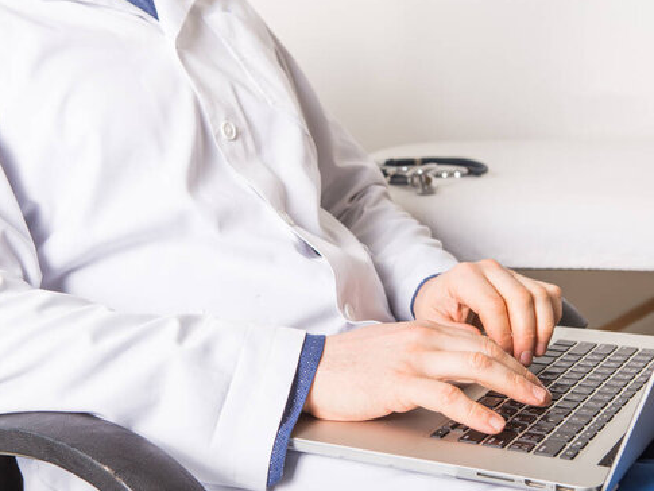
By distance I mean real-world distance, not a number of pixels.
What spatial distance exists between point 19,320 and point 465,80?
2466mm

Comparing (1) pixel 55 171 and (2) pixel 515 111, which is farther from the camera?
(2) pixel 515 111

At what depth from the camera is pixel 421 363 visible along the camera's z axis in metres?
0.99

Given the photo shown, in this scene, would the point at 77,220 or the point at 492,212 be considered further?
the point at 492,212

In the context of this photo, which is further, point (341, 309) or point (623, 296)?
point (623, 296)

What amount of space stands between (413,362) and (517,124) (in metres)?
2.37

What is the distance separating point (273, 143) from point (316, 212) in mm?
122

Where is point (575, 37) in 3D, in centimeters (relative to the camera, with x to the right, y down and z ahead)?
(79, -67, 305)

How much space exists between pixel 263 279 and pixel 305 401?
0.94ft

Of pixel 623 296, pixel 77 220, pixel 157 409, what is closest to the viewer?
pixel 157 409

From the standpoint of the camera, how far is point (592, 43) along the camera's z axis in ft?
9.95

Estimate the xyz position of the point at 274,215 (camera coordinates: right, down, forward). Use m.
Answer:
(-0.07, -0.04, 1.30)

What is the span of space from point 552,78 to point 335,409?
7.74 ft

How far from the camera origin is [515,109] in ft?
10.6

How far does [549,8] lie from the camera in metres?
3.06

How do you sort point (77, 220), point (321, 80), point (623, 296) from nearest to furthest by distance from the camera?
point (77, 220)
point (623, 296)
point (321, 80)

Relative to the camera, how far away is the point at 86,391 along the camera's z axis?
1002 millimetres

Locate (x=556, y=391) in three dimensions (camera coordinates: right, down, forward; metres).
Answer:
(0.26, 0.17, 1.08)

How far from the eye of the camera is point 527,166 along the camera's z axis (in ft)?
7.29

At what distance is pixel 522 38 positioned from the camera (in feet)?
10.3

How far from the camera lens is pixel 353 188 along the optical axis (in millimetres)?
1699

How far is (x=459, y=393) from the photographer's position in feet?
3.08

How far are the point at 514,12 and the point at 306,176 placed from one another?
196 centimetres
